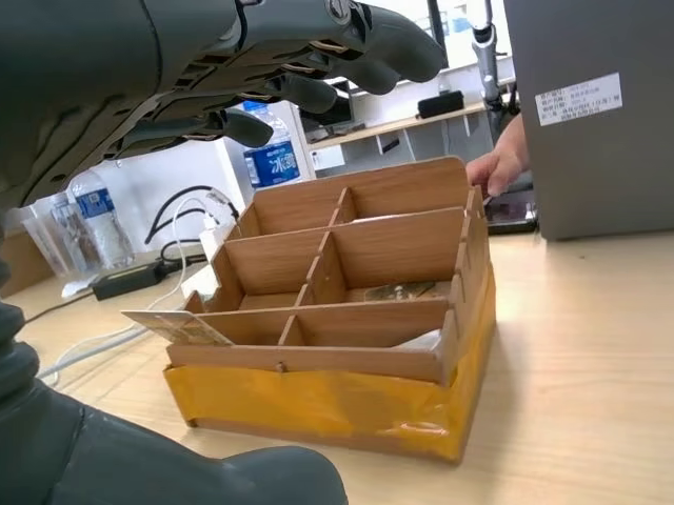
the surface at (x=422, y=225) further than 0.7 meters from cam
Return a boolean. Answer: False
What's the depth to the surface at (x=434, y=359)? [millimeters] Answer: 214 millimeters
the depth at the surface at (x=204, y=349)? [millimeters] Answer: 284 millimeters
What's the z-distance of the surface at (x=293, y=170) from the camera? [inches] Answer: 22.4 inches
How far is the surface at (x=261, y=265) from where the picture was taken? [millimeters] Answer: 365 millimeters
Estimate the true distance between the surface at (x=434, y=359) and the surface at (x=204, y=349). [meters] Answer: 0.147 meters
